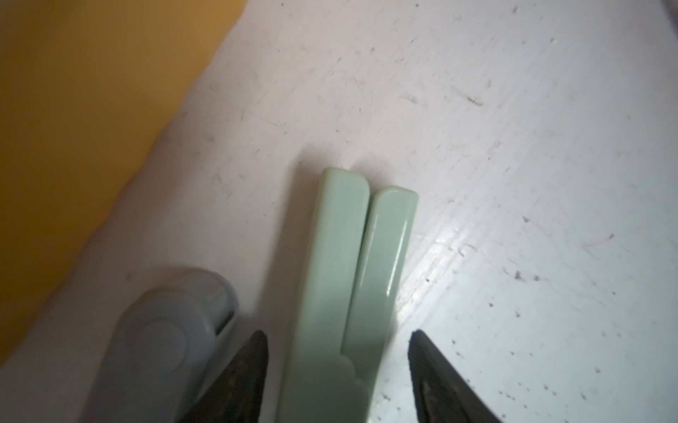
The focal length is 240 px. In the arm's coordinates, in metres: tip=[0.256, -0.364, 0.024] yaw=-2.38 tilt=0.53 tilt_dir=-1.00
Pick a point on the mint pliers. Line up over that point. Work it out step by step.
Mint pliers: at (348, 285)
Where the gripper would land: (337, 341)
Offset right in the picture ≈ 0.002 m
Offset up in the picture ≈ 0.025 m
Picture right, in the arm's axes = (cos(yaw), sin(yaw)) = (cos(-2.38), sin(-2.38)) = (-0.724, -0.690)
Picture up, in the arm's axes = (-sin(yaw), cos(yaw)) = (0.690, -0.724)
Move = offset right × picture right + offset up × picture up = 0.002 × (-0.724, -0.690) + 0.025 × (0.690, -0.724) = (0.016, -0.019) m
Target = tip + move = (0.256, -0.364) + (0.016, -0.019) = (0.272, -0.383) m
Distance to move = √(0.016² + (-0.019)²) = 0.025 m
Lined up already (within 0.02 m)? 0.025 ≥ 0.02, so no
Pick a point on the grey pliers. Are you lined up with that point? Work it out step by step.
Grey pliers: at (164, 340)
Where the gripper would land: (337, 341)
Offset right in the picture ≈ -0.055 m
Offset up in the picture ≈ 0.011 m
Picture right, in the arm's axes = (cos(yaw), sin(yaw)) = (cos(-2.38), sin(-2.38)) = (-0.724, -0.690)
Picture up, in the arm's axes = (-sin(yaw), cos(yaw)) = (0.690, -0.724)
Move = offset right × picture right + offset up × picture up = -0.055 × (-0.724, -0.690) + 0.011 × (0.690, -0.724) = (0.047, 0.030) m
Target = tip + move = (0.256, -0.364) + (0.047, 0.030) = (0.303, -0.334) m
Distance to move = √(0.047² + 0.030²) = 0.056 m
Lined up (within 0.02 m)? 0.056 ≥ 0.02, so no
